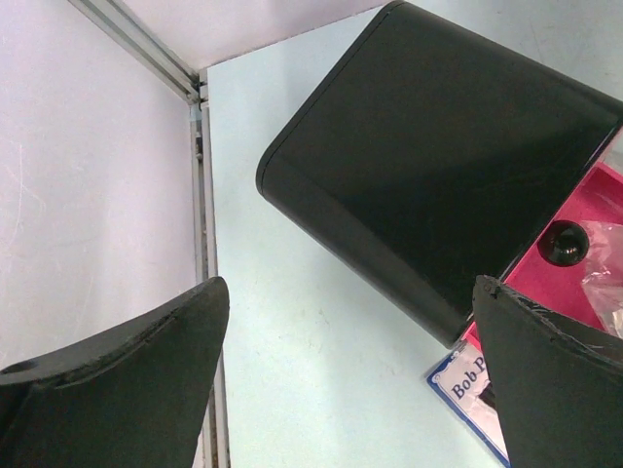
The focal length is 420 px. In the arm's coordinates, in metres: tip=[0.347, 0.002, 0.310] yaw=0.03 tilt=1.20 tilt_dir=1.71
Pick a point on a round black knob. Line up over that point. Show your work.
Round black knob: at (563, 242)
Spot straight below the gripper: (411, 322)
Error right in the picture ≈ 0.098 m
Error up in the picture ≈ 0.046 m
Picture right, in the arm's axes = (cos(yaw), sin(yaw)) = (cos(0.03), sin(0.03)) = (1.000, 0.030)
Picture up, in the arm's axes = (-sin(yaw), cos(yaw)) = (-0.030, 1.000)
Move = error right * picture right + error up * picture up = 0.098 * (1.000, 0.030) + 0.046 * (-0.030, 1.000) = (0.097, 0.049) m
Target = tip + move = (0.347, 0.002) + (0.097, 0.049) = (0.444, 0.051) m
Distance to move = sqrt(0.097^2 + 0.049^2) = 0.109 m
Lined up to begin with (within 0.02 m)? 0.109 >= 0.02, so no
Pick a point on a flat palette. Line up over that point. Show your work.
Flat palette: at (446, 156)
Spot straight below the gripper: (411, 322)
Error right in the picture ≈ 0.031 m
Error up in the picture ≈ 0.103 m
Picture right, in the arm's axes = (cos(yaw), sin(yaw)) = (cos(0.03), sin(0.03)) = (1.000, 0.030)
Picture up, in the arm's axes = (-sin(yaw), cos(yaw)) = (-0.030, 1.000)
Move = error right * picture right + error up * picture up = 0.031 * (1.000, 0.030) + 0.103 * (-0.030, 1.000) = (0.028, 0.104) m
Target = tip + move = (0.347, 0.002) + (0.028, 0.104) = (0.375, 0.106) m
Distance to move = sqrt(0.028^2 + 0.104^2) = 0.108 m
Lined up to begin with (within 0.02 m)? 0.108 >= 0.02, so no
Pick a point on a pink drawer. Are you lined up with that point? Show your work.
Pink drawer: at (620, 200)
Spot straight below the gripper: (411, 322)
Error right in the picture ≈ 0.159 m
Error up in the picture ≈ 0.095 m
Picture right, in the arm's axes = (cos(yaw), sin(yaw)) = (cos(0.03), sin(0.03)) = (1.000, 0.030)
Picture up, in the arm's axes = (-sin(yaw), cos(yaw)) = (-0.030, 1.000)
Move = error right * picture right + error up * picture up = 0.159 * (1.000, 0.030) + 0.095 * (-0.030, 1.000) = (0.156, 0.100) m
Target = tip + move = (0.347, 0.002) + (0.156, 0.100) = (0.503, 0.102) m
Distance to move = sqrt(0.156^2 + 0.100^2) = 0.185 m
Lined up (within 0.02 m)? 0.185 >= 0.02, so no
